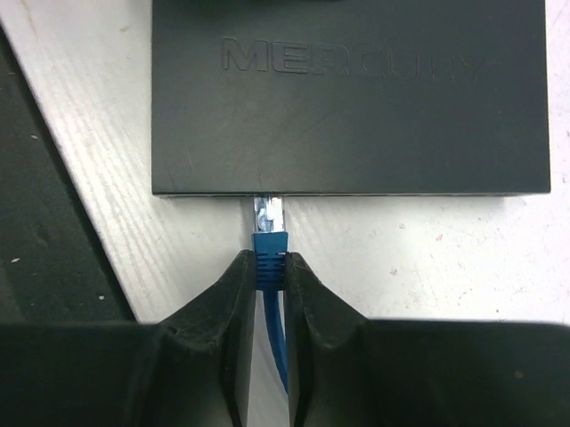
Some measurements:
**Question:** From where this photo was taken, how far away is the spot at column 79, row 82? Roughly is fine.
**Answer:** Depth: 15 centimeters.

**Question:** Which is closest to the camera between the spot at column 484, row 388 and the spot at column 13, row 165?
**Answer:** The spot at column 484, row 388 is closer.

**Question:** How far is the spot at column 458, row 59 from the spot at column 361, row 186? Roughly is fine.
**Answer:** Looks like 7 centimeters.

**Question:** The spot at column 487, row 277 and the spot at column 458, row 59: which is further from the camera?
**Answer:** The spot at column 487, row 277 is deeper.

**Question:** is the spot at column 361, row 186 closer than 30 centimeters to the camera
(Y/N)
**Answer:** Y

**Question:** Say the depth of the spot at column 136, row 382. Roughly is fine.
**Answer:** The depth is 3 centimeters.

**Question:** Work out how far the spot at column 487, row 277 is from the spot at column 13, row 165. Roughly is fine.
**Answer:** Looks like 21 centimeters.

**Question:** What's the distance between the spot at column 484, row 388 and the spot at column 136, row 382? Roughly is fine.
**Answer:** It's about 3 centimeters.

